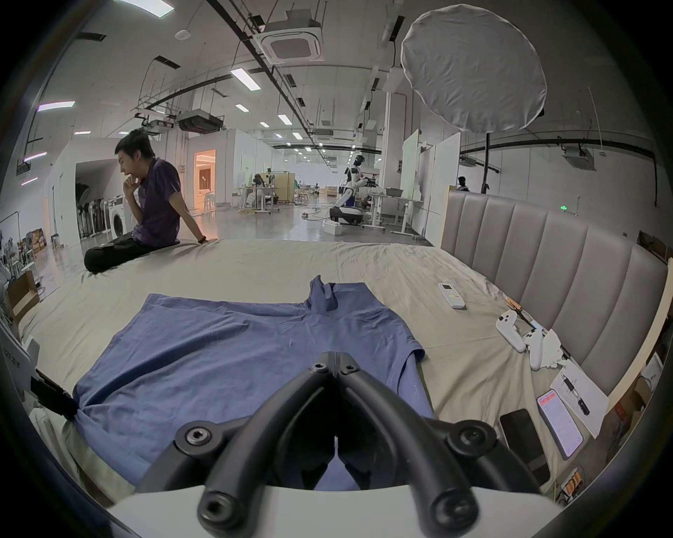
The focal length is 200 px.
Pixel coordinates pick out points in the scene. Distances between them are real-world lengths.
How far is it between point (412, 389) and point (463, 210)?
91.1 centimetres

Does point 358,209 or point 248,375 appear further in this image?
point 358,209

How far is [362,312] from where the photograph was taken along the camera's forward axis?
464mm

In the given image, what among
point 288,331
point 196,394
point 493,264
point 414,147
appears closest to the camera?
point 196,394

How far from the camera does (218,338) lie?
33.6cm

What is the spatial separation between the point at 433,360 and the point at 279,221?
4.368 metres

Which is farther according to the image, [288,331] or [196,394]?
[288,331]

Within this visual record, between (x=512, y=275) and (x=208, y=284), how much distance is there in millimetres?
1030

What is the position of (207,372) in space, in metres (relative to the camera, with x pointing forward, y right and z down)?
(0.259, -0.216, 0.173)

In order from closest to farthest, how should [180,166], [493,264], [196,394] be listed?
[196,394] < [493,264] < [180,166]

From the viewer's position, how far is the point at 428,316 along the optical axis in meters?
0.463

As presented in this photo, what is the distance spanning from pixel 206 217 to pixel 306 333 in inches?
229.29

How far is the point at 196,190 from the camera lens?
17.614ft

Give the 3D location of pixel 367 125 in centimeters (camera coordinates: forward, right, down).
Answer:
(539.1, 101.8, -471.3)

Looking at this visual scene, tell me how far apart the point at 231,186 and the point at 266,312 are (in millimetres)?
6615

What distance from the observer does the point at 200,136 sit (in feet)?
15.489

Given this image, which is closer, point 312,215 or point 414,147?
point 414,147

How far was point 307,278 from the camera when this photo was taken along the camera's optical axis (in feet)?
2.040

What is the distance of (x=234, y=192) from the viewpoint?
5.590 metres

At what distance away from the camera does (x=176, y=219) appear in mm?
831

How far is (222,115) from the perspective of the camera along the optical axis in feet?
15.275

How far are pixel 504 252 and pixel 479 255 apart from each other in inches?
5.93

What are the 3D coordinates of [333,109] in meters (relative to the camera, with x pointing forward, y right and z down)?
(5.199, -0.098, -5.272)
